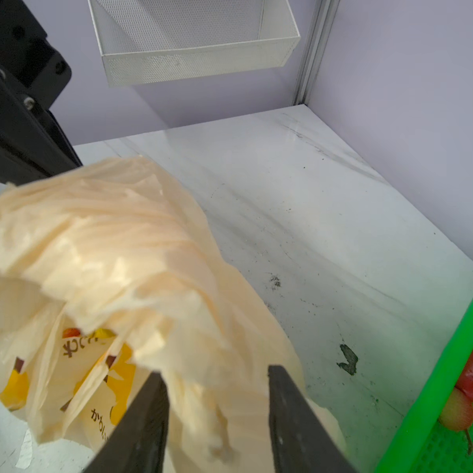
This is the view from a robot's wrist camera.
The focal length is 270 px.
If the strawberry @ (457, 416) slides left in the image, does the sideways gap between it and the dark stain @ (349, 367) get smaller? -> yes
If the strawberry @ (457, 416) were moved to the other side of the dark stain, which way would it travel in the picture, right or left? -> left
